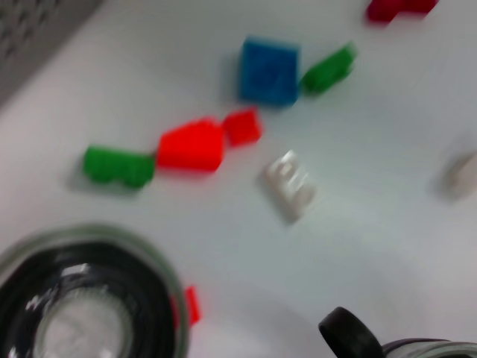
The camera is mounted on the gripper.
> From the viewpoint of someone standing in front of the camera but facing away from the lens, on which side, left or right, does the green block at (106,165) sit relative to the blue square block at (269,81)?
Left
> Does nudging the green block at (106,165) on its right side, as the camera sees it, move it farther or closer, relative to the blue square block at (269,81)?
Farther
